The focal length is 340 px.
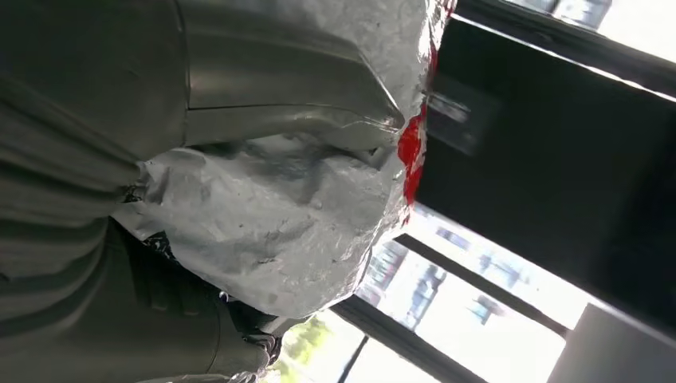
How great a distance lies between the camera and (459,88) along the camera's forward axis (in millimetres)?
237

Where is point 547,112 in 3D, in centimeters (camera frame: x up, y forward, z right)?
(5.4, 22.3, 13.7)

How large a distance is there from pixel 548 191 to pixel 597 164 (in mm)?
33

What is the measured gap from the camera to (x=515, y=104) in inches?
8.98

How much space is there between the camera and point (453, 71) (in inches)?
9.42

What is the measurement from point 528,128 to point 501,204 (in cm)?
5.3

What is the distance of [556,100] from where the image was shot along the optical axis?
0.729 ft

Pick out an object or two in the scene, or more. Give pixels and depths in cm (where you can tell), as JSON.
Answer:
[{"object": "grey parcel", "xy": [279, 223]}, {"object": "black column", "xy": [550, 175], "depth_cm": 21.8}]

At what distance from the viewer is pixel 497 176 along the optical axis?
0.739 feet

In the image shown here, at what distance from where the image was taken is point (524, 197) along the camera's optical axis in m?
0.220

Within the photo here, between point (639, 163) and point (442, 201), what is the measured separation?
11.8cm

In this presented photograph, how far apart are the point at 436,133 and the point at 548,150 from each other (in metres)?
0.071

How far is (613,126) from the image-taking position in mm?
213

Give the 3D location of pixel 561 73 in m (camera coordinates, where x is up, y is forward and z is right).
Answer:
(0.080, 0.223, 0.147)

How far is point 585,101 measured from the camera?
0.218 metres
